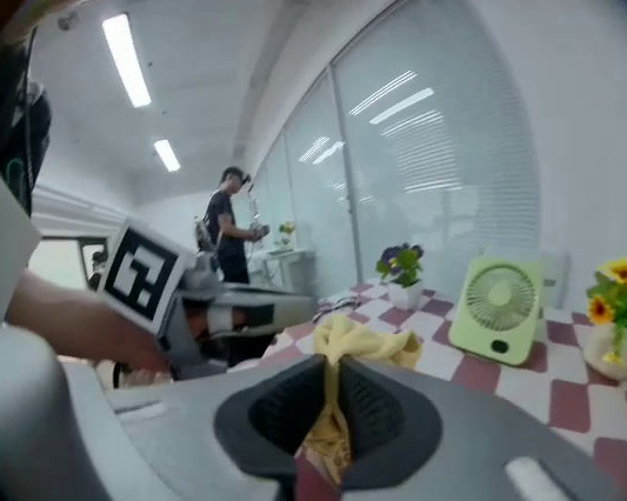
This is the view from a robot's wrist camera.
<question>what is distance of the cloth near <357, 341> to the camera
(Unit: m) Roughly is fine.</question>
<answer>about 0.11 metres</answer>
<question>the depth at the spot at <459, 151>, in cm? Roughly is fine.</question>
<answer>about 56 centimetres</answer>
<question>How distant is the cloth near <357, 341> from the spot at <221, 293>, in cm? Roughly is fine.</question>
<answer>about 11 centimetres</answer>
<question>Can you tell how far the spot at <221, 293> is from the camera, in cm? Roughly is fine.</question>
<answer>about 14 centimetres</answer>
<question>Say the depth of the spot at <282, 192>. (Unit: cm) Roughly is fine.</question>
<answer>about 236 centimetres</answer>
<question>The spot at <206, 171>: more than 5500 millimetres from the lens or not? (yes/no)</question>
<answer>no</answer>
